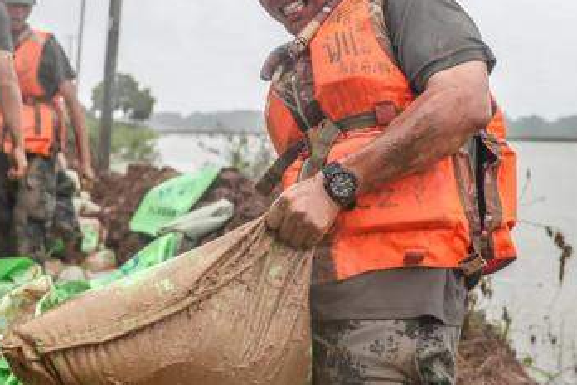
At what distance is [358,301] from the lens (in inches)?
65.8

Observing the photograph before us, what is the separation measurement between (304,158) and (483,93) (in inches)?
18.5

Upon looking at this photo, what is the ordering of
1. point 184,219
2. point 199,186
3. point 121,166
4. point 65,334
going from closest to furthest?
point 65,334 < point 184,219 < point 199,186 < point 121,166

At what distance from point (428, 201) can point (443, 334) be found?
0.28m

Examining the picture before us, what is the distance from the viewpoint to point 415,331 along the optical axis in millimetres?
1668

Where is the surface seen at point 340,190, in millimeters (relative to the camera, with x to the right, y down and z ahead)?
(101, -5, 1593)

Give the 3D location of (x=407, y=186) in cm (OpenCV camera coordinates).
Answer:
(24, -1, 168)

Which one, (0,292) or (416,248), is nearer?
(416,248)

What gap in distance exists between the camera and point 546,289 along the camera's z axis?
9208 mm

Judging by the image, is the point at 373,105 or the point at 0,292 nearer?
the point at 373,105

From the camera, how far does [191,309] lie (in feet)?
4.87

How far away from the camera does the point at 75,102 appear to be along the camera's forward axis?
5476 millimetres

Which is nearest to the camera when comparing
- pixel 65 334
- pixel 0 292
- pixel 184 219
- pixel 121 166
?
pixel 65 334

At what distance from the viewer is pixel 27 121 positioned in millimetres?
5103

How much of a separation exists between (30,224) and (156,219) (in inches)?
35.3

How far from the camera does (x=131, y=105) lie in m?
42.8

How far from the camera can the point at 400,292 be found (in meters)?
1.66

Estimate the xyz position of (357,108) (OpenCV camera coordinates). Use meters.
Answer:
(0.15, -0.18, 1.74)

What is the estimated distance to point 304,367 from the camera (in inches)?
63.2

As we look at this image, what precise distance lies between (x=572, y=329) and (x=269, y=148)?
3.47 m

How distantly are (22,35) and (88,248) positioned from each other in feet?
5.94

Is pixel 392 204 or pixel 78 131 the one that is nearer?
pixel 392 204

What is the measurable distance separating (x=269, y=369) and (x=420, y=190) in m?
0.48
